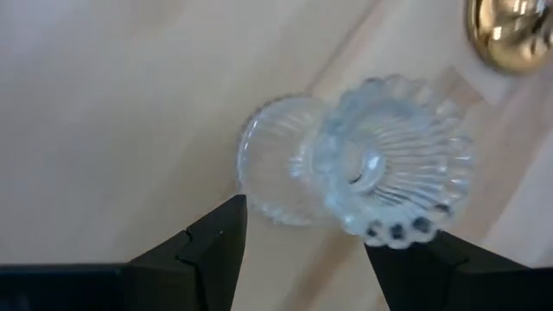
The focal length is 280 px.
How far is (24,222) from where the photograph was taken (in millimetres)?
132

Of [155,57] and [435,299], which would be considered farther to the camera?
[155,57]

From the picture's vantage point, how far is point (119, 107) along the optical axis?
0.139 m

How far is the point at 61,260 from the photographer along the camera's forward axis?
0.444ft

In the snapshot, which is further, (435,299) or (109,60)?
(109,60)

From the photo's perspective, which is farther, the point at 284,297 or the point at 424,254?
the point at 284,297

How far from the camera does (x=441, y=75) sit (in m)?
0.176

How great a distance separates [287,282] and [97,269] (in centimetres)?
13.9

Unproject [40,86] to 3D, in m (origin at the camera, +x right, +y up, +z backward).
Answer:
(-0.114, 0.034, -0.132)

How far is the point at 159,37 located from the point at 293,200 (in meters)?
0.111

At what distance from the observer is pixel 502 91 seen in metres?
0.186

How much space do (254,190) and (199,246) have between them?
8.8cm

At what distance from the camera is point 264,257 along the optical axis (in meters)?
0.156

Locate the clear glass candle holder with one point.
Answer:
(354, 168)

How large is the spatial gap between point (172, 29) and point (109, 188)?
8.7 centimetres

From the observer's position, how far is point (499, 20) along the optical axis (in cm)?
17.4

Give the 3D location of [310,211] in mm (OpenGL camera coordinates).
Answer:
(18, -30, -160)

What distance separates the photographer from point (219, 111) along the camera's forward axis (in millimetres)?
149
